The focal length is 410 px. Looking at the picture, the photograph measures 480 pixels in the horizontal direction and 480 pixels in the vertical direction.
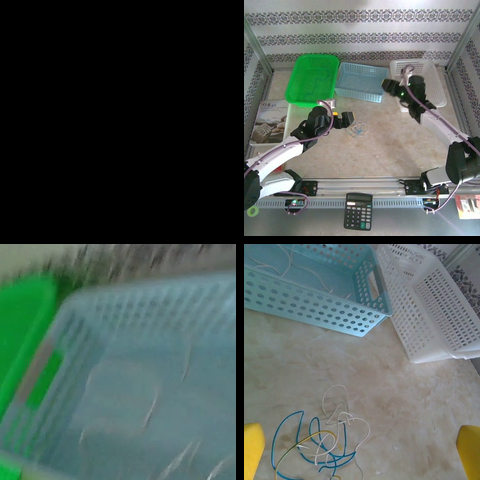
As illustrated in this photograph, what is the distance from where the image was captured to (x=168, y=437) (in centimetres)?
39.5

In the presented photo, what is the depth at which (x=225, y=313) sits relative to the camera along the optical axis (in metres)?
0.40

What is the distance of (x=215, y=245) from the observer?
0.47m

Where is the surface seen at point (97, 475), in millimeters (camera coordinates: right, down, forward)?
(-21, 114, 411)

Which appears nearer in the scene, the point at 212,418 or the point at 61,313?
the point at 212,418

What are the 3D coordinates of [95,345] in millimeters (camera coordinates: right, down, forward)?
(-29, -20, 507)

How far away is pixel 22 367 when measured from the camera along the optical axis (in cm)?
43.4

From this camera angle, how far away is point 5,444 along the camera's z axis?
1.341ft

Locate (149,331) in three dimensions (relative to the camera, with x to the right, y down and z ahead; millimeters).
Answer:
(33, -33, 469)

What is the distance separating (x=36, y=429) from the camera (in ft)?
1.45

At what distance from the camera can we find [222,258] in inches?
19.00

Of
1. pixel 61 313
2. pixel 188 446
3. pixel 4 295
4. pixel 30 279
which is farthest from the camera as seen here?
pixel 4 295

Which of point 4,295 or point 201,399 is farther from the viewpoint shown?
point 4,295

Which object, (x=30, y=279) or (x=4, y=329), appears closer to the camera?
(x=30, y=279)

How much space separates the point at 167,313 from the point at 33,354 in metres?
0.15

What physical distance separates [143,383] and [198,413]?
3.07 inches

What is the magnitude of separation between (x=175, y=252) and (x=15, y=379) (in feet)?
0.76

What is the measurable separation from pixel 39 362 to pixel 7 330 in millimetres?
204

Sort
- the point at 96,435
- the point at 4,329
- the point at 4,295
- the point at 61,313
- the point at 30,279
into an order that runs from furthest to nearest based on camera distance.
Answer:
1. the point at 4,329
2. the point at 4,295
3. the point at 30,279
4. the point at 61,313
5. the point at 96,435

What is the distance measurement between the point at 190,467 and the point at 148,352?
0.502ft

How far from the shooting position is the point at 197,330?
43.2 centimetres

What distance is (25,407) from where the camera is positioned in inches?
17.00

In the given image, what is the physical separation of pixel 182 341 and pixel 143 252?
0.12 m
